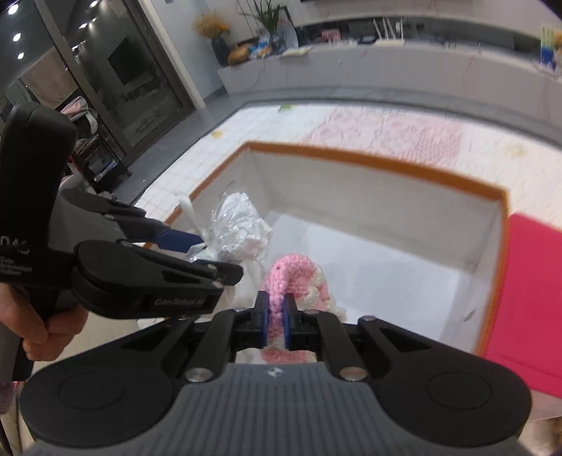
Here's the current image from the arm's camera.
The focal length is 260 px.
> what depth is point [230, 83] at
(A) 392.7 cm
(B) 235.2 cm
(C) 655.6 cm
(B)
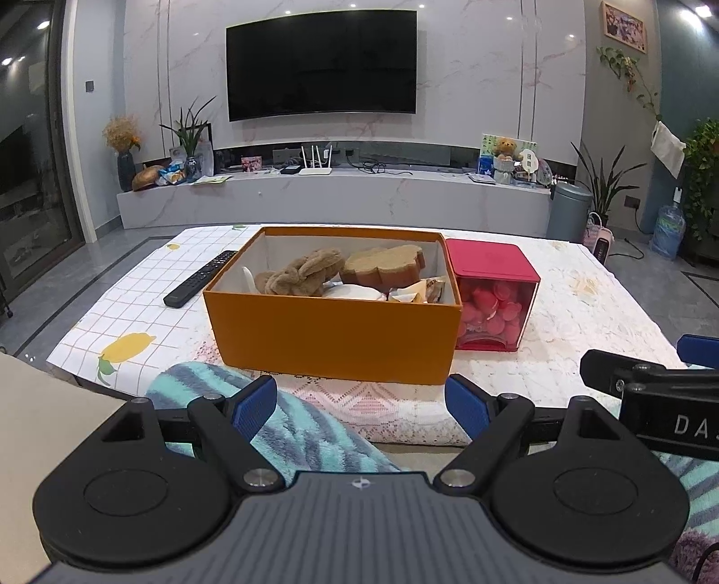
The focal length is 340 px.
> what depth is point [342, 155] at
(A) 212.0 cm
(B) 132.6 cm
(A)
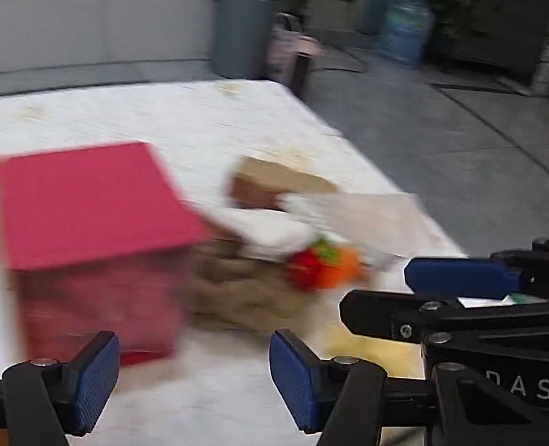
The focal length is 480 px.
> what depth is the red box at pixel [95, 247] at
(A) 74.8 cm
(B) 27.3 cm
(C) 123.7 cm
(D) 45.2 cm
(B)
